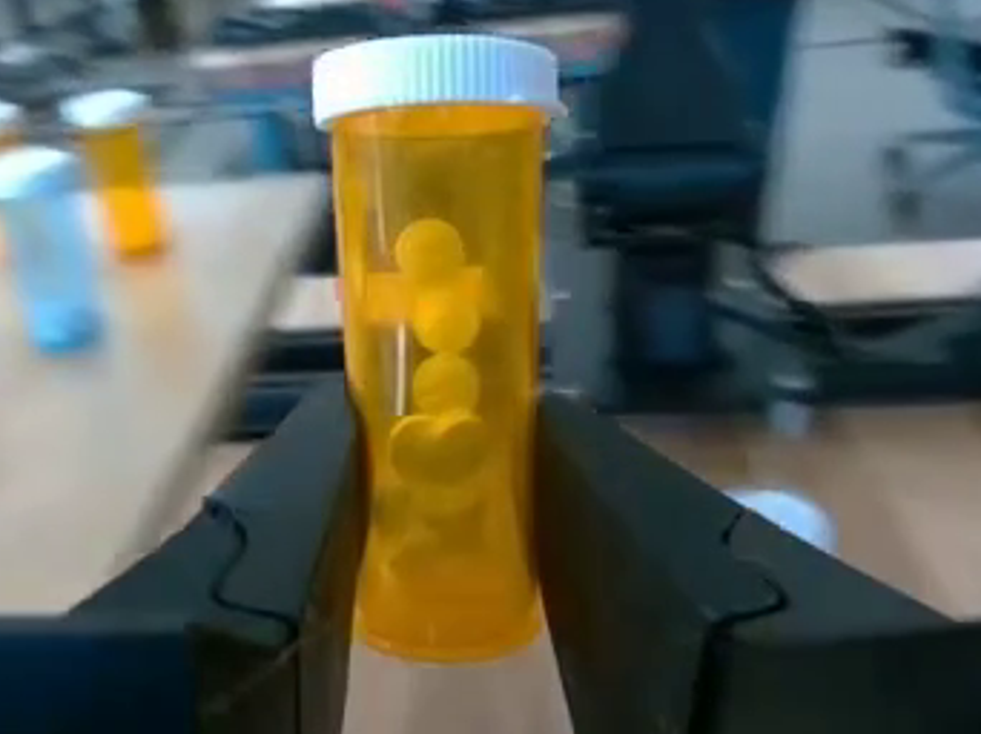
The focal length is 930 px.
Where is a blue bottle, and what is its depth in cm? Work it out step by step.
Pixel: (27, 182)
Edge pixels: (12, 151), (92, 341)
Apparent span = √((92 - 12)² + (341 - 151)²) = 206 px
True span ≈ 6.5 cm
Depth = focal length · true span / apparent span = 930 · 6.5 / 206 = 29.3 cm
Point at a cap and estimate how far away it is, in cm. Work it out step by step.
Pixel: (440, 67)
Edge pixels: (314, 85), (558, 70)
Apparent span = √((558 - 314)² + (85 - 70)²) = 244 px
True span ≈ 2.6 cm
Depth = focal length · true span / apparent span = 930 · 2.6 / 244 = 9.9 cm
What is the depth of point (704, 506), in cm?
7.5
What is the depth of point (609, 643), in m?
0.08
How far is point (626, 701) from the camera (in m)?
0.07
